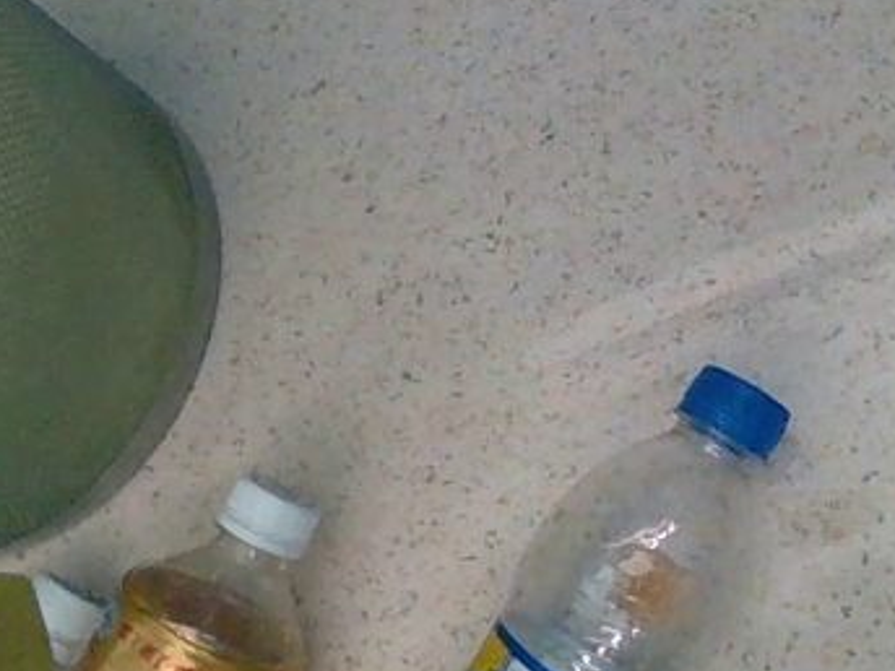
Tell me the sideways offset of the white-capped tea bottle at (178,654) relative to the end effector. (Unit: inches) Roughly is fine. left by 4
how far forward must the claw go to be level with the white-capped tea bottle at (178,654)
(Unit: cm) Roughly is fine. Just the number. 14
